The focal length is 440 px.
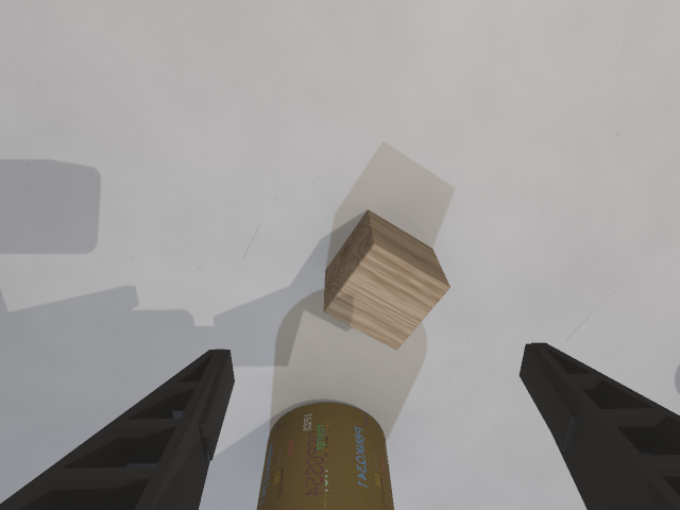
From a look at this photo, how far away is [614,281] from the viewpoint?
234 millimetres

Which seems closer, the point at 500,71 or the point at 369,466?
the point at 500,71

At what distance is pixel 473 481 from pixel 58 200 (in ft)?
0.994

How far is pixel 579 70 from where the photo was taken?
0.617 ft

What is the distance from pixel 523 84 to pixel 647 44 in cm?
5.1

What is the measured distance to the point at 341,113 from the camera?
0.195 m

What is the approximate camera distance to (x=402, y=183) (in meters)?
0.209

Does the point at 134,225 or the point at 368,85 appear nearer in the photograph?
the point at 368,85

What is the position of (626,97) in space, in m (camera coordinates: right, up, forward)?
(0.124, 0.068, 0.193)

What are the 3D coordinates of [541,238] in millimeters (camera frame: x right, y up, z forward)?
(101, 8, 223)

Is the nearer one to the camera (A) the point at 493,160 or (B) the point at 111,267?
(A) the point at 493,160

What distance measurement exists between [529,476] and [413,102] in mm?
261

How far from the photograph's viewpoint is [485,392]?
268mm

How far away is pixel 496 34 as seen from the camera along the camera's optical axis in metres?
0.182

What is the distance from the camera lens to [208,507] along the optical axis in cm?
31.3

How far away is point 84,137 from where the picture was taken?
198 millimetres

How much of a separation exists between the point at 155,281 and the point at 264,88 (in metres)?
0.113
